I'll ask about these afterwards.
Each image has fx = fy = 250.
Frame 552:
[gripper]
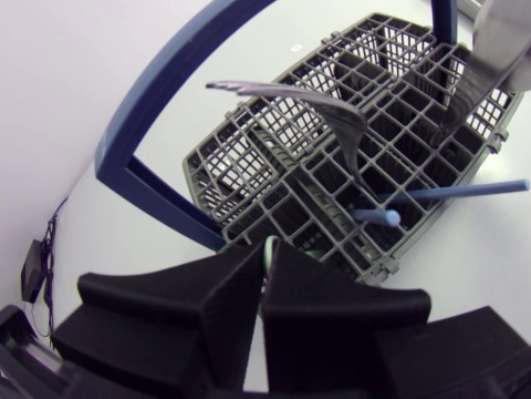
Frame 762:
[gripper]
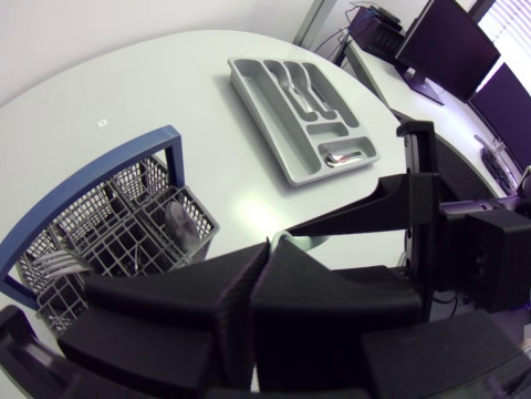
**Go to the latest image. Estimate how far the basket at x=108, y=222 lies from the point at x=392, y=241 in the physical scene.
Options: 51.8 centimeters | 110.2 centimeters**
51.8 centimeters

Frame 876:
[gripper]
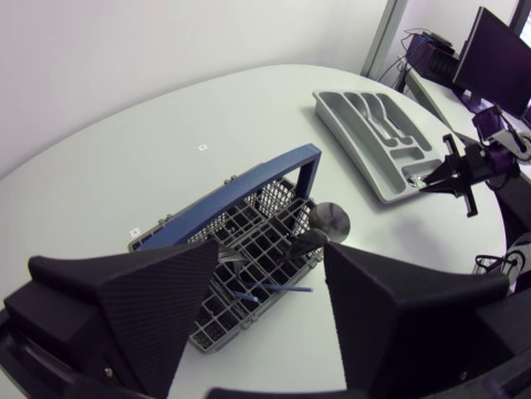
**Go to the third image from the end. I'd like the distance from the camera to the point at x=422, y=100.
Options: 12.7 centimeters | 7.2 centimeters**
12.7 centimeters

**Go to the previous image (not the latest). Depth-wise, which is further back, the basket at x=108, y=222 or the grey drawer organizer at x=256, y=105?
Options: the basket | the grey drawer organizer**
the grey drawer organizer

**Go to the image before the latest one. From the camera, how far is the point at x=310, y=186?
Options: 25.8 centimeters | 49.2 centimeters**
49.2 centimeters

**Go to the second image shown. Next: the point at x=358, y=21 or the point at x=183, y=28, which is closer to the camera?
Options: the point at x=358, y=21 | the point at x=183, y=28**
the point at x=183, y=28

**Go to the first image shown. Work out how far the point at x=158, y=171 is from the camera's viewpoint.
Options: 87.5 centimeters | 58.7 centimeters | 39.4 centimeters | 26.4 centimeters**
39.4 centimeters

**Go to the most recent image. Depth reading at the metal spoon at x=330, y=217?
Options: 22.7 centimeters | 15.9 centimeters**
22.7 centimeters

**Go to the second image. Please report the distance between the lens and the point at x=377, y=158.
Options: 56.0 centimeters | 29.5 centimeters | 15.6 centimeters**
56.0 centimeters

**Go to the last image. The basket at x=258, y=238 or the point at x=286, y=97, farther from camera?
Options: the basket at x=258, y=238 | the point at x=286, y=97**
the point at x=286, y=97

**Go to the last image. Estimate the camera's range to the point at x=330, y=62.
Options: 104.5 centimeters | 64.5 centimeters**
104.5 centimeters

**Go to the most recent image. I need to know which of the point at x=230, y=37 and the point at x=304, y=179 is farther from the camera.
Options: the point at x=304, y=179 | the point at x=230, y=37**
the point at x=230, y=37

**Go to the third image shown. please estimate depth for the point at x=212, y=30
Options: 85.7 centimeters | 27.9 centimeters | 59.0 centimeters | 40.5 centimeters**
59.0 centimeters

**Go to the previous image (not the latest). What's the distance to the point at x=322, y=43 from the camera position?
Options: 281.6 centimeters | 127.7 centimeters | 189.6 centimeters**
127.7 centimeters

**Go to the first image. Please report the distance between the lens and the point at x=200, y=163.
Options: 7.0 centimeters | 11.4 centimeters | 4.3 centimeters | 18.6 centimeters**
18.6 centimeters

